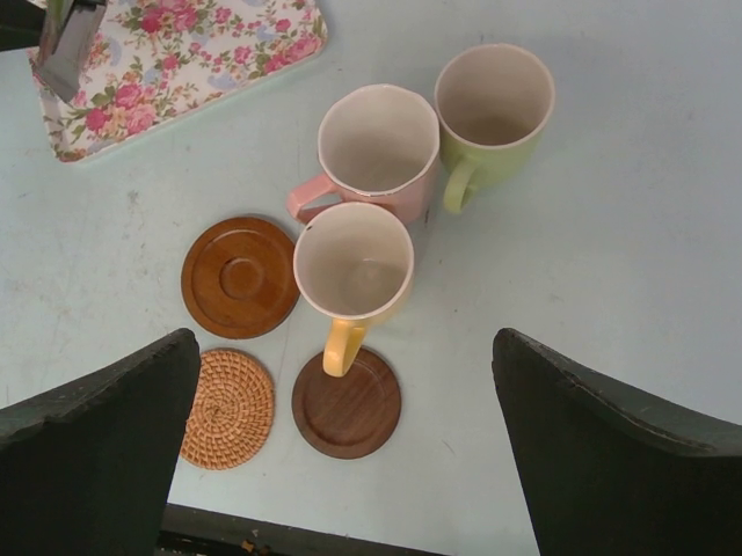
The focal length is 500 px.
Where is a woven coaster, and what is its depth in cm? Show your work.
Position in the image: (230, 423)
Edge pixels: (219, 469), (243, 355)
Span in the image = √((243 − 219)² + (469 − 355)²) = 116 px
Physical span ≈ 9.6 cm
Depth = focal length × physical span / span in the image = 500 × 9.6 / 116 = 41.4 cm
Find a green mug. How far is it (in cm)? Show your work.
Position in the image: (495, 87)
Edge pixels: (490, 44), (502, 181)
Span in the image = √((502 − 490)² + (181 − 44)²) = 138 px
Physical span ≈ 9.9 cm
Depth = focal length × physical span / span in the image = 500 × 9.9 / 138 = 35.9 cm
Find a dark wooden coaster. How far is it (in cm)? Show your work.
Position in the image: (349, 405)
Edge pixels: (292, 403), (400, 403)
Span in the image = 400 − 292 = 108 px
Physical span ≈ 8.8 cm
Depth = focal length × physical span / span in the image = 500 × 8.8 / 108 = 40.7 cm
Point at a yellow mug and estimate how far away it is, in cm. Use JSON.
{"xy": [353, 254], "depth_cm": 40.4}
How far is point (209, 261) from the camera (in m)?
0.448
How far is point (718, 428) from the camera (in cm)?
7.6
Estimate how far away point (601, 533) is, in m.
0.085
